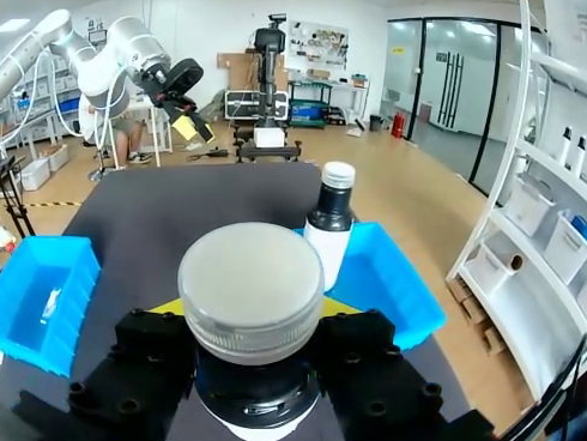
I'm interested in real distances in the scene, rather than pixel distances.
**Quick check: how far is the spot at pixel (112,139) from the spot at pixel (368,192)? Roughly is fine.**
The spot at pixel (112,139) and the spot at pixel (368,192) sit about 2.4 m from each other.

**What's the z-distance of the spot at pixel (368,192) from the camera? Roughly is fine.**
The z-distance from the camera to the spot at pixel (368,192) is 2.3 m.

**Is the spot at pixel (187,147) set back farther from the camera than the spot at pixel (112,139)?**
yes

**Estimate depth: the spot at pixel (270,103). Roughly is fine.**
The camera depth at the spot at pixel (270,103) is 2.4 m.

**Is the spot at pixel (397,174) less than 1 m out from the lens?**
no

**quick check: the spot at pixel (471,173) or the spot at pixel (244,381) closer to cam?**
Of the spot at pixel (471,173) and the spot at pixel (244,381), the lower depth value goes to the spot at pixel (244,381).

**How far is the spot at pixel (244,381) located from the spot at pixel (187,147)? Roughly is fine.**
The direct distance between the spot at pixel (244,381) and the spot at pixel (187,147) works out to 3.1 m.

